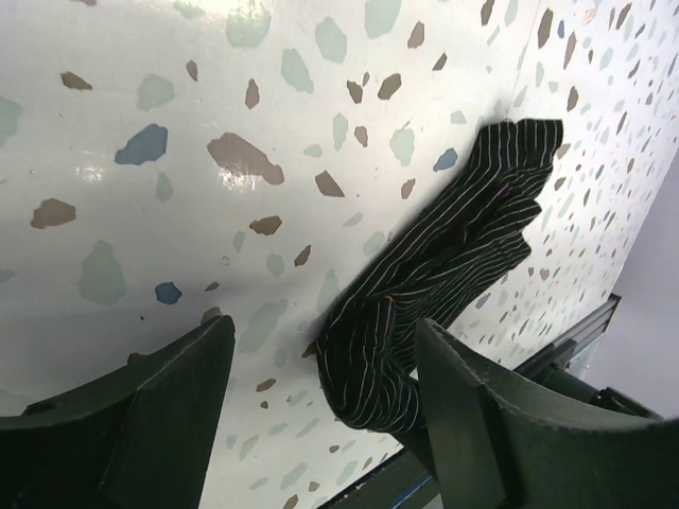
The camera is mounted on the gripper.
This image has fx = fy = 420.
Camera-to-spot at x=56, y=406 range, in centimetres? 7.1 centimeters
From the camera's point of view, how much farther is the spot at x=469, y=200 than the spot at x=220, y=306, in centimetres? 7.2 centimeters
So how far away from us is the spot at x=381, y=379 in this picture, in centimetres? 18.7 centimeters
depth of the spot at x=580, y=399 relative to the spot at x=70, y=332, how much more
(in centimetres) 35.3 centimeters
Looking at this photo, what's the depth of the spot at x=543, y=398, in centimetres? 7.8 centimeters
